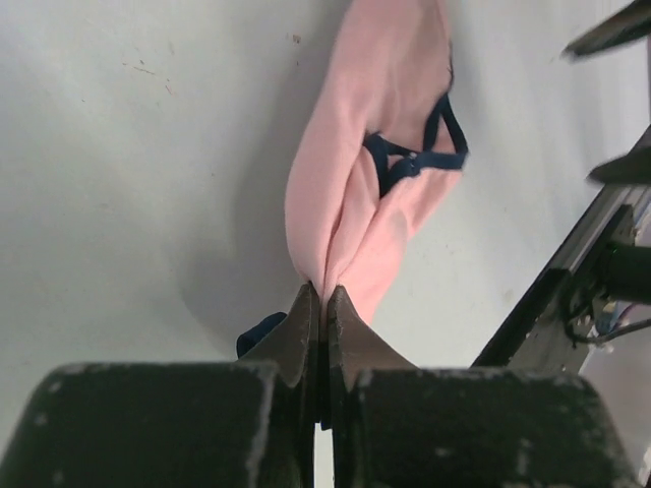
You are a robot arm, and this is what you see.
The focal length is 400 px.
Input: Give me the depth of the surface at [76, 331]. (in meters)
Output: ~0.14 m.
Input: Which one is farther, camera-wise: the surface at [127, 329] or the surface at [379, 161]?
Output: The surface at [379, 161].
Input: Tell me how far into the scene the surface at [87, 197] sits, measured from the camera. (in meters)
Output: ~0.13 m.
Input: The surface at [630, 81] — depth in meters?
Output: ~0.46 m.
